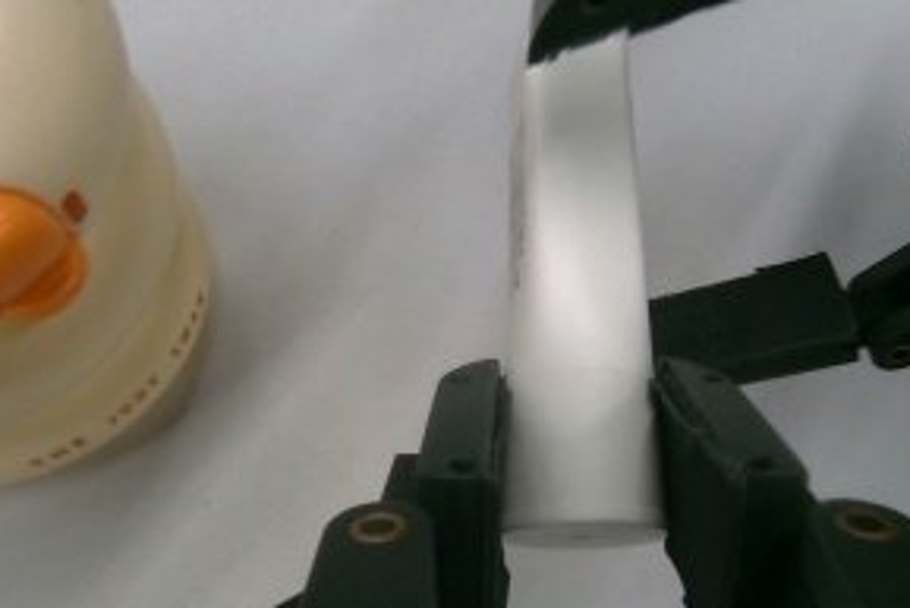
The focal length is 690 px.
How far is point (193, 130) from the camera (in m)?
0.20
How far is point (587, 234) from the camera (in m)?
0.09
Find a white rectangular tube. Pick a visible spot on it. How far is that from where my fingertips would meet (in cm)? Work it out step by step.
Where the fingertips would meet: pixel (566, 423), depth ≈ 11.4 cm
White rectangular tube: pixel (584, 470), depth ≈ 8.0 cm
Ahead = object depth - fingertip depth = 8.0 - 11.4 = -3.4 cm
Right of the fingertips ≈ -0.1 cm
Down from the fingertips ≈ 0.3 cm
Total distance = √(ahead² + right² + down²) = √((-3.4)² + (-0.1)² + 0.3²) = 3.4 cm
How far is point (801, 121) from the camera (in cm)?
25.3
